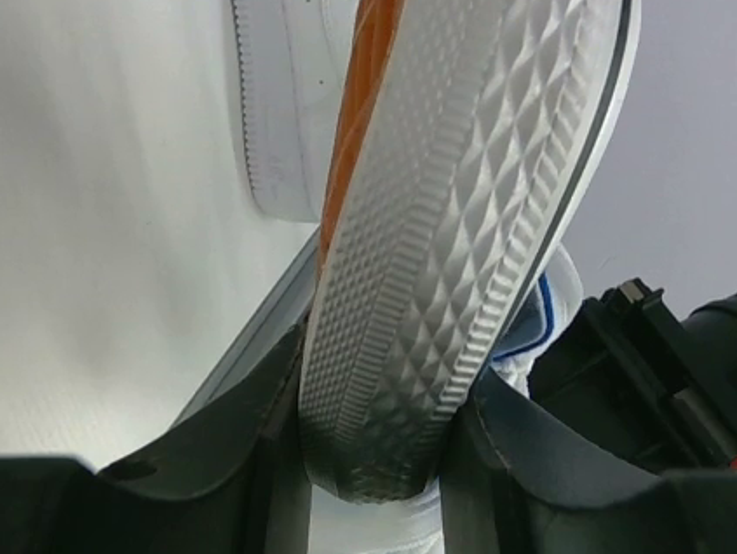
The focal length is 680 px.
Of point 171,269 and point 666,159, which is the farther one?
point 666,159

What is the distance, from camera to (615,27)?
0.08 m

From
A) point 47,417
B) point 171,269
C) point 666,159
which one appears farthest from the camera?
point 666,159

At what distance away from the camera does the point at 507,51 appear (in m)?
0.07

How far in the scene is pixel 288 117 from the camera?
37.5 cm

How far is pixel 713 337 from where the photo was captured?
0.920ft

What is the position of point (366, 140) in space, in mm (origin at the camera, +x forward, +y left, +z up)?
(79, 0, 16)

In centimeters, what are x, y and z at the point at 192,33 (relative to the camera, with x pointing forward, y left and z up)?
(32.2, 8.5, 11.7)

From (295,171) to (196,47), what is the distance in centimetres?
9.0

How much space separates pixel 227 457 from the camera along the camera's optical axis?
7.8 cm

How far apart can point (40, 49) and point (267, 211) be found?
19.6 cm

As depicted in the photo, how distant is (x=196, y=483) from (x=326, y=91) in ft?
1.06

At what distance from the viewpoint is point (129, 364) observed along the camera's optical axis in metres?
0.30

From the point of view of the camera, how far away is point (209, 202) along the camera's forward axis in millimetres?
355

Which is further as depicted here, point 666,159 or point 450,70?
point 666,159

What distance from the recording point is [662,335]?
0.26 metres

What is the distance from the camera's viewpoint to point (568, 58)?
74 mm

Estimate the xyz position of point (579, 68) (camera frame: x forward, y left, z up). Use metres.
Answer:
(0.074, -0.023, 0.023)

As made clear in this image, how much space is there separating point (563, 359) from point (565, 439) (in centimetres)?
20.0

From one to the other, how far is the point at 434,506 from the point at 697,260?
70.0 cm

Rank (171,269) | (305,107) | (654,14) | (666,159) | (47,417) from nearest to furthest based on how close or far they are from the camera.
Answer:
(47,417) → (171,269) → (305,107) → (654,14) → (666,159)

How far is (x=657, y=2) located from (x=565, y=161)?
0.62 m

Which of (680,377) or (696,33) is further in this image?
(696,33)
